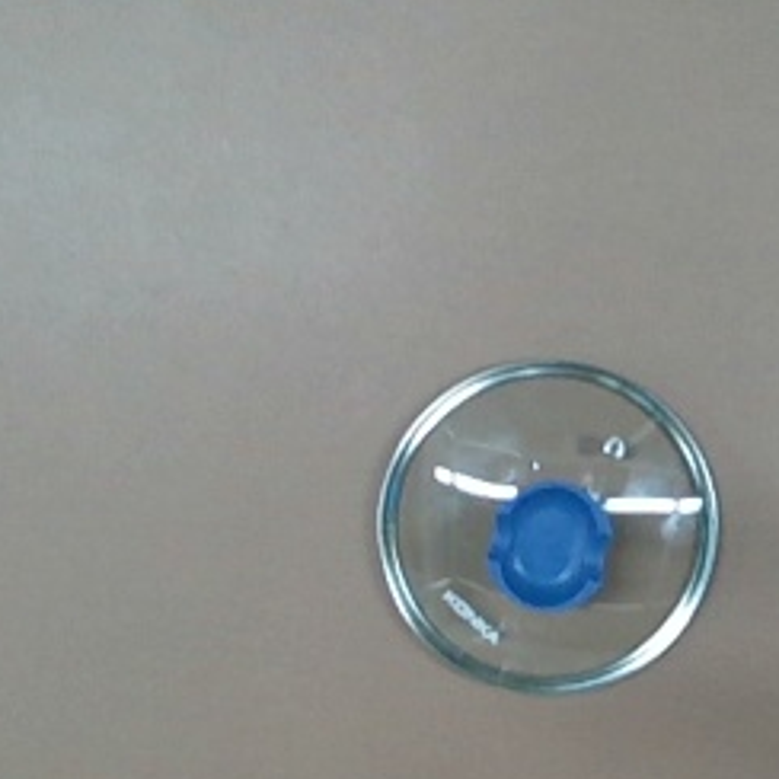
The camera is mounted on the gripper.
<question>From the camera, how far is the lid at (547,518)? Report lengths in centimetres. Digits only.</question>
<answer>57.8</answer>
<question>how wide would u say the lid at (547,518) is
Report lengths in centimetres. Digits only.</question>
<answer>17.4</answer>
